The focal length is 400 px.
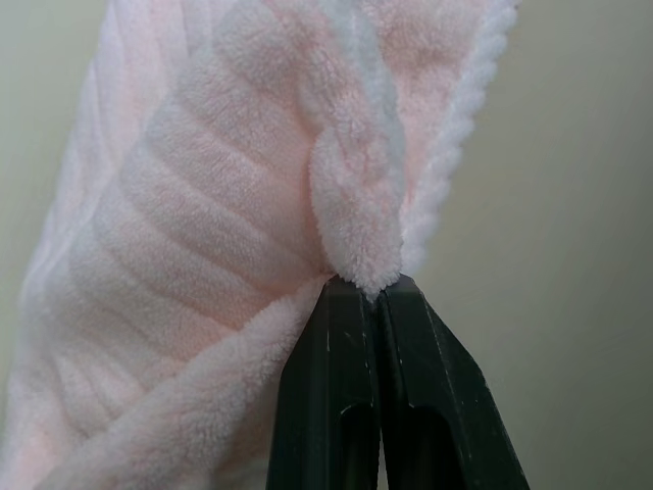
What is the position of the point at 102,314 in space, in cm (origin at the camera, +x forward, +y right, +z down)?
(10.1, -5.7, 1.7)

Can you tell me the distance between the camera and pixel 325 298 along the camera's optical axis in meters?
0.073

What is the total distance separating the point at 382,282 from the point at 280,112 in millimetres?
41

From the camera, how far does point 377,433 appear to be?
61mm

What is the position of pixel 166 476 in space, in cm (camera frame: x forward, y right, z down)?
(7.2, -2.9, 4.2)

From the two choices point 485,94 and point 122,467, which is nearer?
point 122,467

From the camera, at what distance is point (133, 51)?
0.124m

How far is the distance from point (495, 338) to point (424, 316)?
0.111 ft

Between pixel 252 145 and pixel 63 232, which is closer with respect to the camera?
pixel 252 145

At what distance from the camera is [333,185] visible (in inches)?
3.07

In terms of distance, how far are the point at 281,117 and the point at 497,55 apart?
0.063 m

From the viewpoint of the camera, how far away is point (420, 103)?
0.094 metres

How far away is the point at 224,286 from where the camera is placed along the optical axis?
0.299ft

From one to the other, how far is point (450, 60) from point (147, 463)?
11.0 cm

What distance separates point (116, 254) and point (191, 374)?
0.113ft

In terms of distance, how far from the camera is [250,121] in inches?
3.42

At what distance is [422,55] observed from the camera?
0.094 meters

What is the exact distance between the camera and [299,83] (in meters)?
0.082

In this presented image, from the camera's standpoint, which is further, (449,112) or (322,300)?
(449,112)

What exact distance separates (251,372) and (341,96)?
5.7 centimetres

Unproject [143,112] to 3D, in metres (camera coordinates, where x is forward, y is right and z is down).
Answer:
(0.113, -0.052, -0.038)
